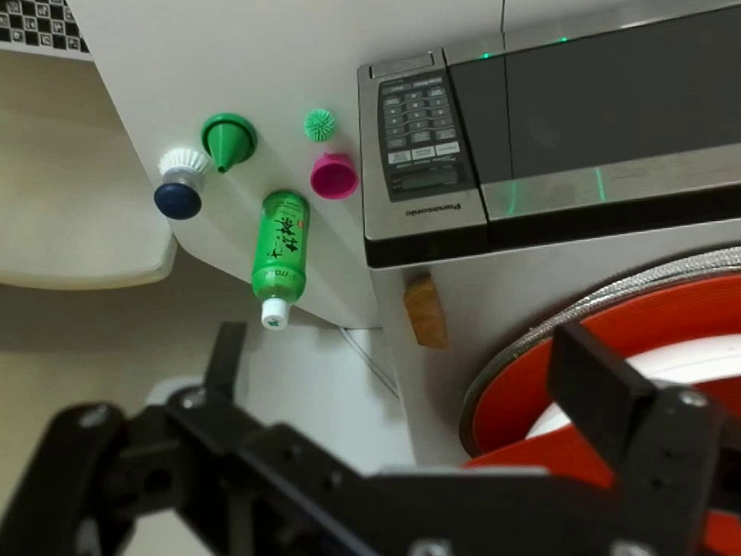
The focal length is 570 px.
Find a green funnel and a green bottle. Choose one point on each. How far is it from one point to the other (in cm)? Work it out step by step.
Green funnel: at (229, 132), depth ≈ 68.1 cm
Green bottle: at (281, 248), depth ≈ 69.5 cm
Difference across the image ≈ 15.2 cm
Depth difference = 69.5 − 68.1 = 1.4 cm
Total distance = √(difference across the image² + depth difference²) = √(15.2² + 1.4²) = 15.3 cm
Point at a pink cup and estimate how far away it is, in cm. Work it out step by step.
Location: (333, 174)
Edges: (334, 154), (334, 199)
Apparent span = 199 − 154 = 45 px
Actual span ≈ 5.9 cm
Depth = focal length × actual span ÷ apparent span = 570 × 5.9 ÷ 45 = 74.7 cm
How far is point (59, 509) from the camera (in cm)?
8.5
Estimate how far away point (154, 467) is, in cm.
11.3
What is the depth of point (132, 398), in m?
0.985
